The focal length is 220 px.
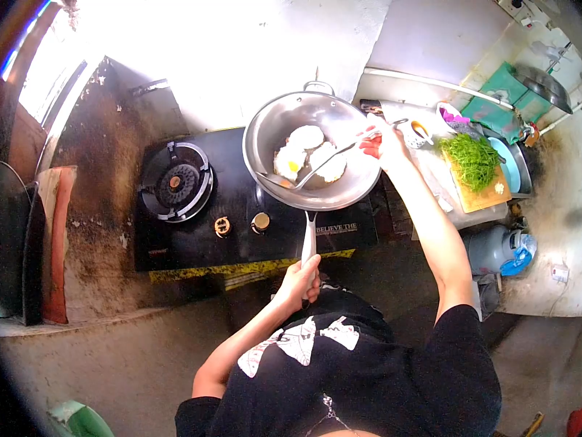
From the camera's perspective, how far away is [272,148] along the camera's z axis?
0.585m

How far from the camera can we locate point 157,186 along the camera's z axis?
59.9 cm

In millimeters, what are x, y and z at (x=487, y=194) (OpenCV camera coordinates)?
(758, -101, 611)

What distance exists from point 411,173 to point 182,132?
817 mm

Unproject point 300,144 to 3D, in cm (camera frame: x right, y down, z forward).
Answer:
(2.4, -21.3, 62.1)

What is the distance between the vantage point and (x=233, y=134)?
756mm

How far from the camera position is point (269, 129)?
51.9 centimetres

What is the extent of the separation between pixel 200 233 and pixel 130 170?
0.365m

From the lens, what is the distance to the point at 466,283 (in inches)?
10.09

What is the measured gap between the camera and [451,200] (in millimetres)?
620

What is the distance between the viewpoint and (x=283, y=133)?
0.583m

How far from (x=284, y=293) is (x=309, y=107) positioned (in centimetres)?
41.9

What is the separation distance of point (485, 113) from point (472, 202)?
510mm

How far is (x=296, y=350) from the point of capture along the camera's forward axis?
22.3cm

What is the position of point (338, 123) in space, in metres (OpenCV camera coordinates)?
(0.122, -0.252, 0.542)

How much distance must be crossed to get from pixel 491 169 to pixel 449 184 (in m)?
0.208

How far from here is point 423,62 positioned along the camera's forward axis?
0.519 metres
